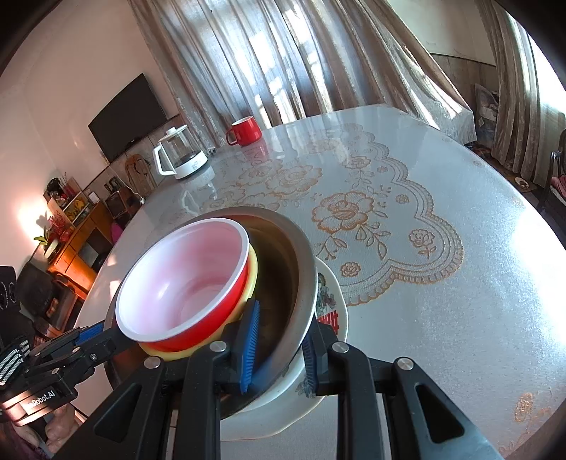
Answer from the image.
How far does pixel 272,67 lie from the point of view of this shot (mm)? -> 1281 mm
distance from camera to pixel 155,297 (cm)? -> 15.2 cm
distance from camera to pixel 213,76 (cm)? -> 132.7 cm
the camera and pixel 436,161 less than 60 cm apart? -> Yes
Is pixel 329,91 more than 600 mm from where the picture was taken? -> Yes
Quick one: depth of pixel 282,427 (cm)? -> 10.5 cm
